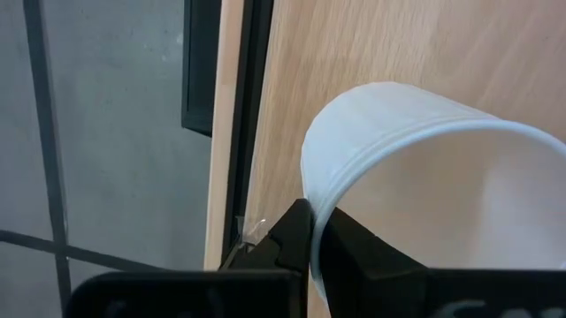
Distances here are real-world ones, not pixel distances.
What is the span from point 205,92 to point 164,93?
2.200 feet

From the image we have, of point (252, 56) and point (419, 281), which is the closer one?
point (419, 281)

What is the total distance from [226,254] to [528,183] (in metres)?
0.218

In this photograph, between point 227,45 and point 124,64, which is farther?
point 124,64

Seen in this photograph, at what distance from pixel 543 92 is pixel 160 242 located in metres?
1.429

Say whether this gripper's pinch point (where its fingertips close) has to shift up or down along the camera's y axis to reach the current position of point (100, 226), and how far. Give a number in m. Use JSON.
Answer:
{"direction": "down", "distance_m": 0.292}

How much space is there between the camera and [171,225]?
50.42 inches

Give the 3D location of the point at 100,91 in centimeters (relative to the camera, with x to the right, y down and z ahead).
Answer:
(-75.7, -28.7, 116.0)

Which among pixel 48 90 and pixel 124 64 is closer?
pixel 124 64

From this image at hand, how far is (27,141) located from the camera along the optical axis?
129.7 centimetres

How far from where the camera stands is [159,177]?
1220 mm

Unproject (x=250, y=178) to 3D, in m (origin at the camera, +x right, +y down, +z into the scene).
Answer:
(-0.025, 0.012, 0.205)

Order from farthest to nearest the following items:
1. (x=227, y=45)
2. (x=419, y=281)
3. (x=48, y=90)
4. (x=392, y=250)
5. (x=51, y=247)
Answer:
(x=51, y=247)
(x=48, y=90)
(x=227, y=45)
(x=392, y=250)
(x=419, y=281)

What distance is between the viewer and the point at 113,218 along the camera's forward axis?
1.328 meters

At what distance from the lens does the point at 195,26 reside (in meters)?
0.526

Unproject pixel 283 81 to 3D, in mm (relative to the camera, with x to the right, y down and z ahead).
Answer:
(-1, -50, 181)

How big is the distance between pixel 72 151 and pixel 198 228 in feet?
2.168

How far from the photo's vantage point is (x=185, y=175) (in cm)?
119.5

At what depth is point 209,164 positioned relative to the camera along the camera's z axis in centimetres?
115.9

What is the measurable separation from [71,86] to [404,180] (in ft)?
4.708

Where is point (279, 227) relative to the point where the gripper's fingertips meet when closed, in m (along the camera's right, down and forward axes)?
(-0.012, -0.001, -0.030)

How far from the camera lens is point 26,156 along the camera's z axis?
1.322 meters

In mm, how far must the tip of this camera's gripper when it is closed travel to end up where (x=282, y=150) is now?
89

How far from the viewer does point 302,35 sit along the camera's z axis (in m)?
0.171

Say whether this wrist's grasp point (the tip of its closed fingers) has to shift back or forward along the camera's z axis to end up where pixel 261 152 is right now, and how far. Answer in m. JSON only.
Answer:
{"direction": "forward", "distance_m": 0.087}

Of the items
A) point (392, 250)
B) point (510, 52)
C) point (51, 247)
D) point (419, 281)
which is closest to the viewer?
point (419, 281)

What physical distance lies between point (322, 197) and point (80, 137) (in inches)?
57.89
